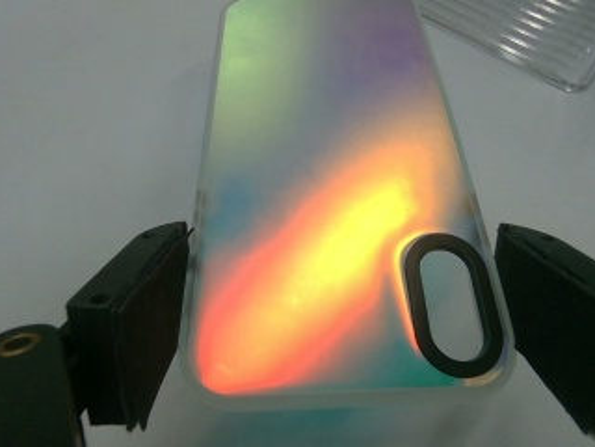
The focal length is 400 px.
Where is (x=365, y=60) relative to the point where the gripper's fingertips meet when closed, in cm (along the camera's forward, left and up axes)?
(0.4, -0.9, 5.3)

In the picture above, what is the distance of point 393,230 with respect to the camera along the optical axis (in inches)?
3.33

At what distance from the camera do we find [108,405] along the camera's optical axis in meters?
0.064

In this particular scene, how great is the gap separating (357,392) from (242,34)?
0.108m

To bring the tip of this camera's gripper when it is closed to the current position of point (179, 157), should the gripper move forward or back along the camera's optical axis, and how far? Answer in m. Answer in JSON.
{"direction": "forward", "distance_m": 0.051}

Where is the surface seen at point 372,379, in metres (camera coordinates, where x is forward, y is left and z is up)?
(0.070, -0.013, -0.027)

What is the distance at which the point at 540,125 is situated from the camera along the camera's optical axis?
17.8 centimetres

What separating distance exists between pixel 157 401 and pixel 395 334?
75 mm

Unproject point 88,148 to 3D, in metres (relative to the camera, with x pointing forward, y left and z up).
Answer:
(0.165, 0.086, 0.031)

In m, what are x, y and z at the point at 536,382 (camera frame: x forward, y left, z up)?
(0.121, -0.072, -0.048)

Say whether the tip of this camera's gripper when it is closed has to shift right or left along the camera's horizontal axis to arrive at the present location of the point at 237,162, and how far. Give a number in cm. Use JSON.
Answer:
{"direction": "left", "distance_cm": 2.4}

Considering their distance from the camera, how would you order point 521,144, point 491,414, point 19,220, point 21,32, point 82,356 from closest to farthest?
point 82,356 < point 491,414 < point 19,220 < point 521,144 < point 21,32

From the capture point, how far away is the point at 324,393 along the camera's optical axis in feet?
0.228

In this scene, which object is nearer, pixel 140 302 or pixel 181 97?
pixel 140 302

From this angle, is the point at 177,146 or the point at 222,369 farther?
the point at 177,146

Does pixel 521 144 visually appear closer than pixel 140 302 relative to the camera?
No

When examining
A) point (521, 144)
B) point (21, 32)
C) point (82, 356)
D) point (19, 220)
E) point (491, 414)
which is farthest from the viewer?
point (21, 32)

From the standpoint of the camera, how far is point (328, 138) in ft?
0.319

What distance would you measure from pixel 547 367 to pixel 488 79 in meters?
0.160

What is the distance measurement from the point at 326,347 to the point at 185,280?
3.1 cm

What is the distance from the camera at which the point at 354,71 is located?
0.112 m

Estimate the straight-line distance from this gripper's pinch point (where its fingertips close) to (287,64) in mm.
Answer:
53

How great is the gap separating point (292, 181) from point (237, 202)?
0.013m

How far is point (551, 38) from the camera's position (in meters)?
0.211

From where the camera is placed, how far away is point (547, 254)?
0.073 meters

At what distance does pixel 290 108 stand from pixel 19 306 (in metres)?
0.107

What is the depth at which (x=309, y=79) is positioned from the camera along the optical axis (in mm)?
109
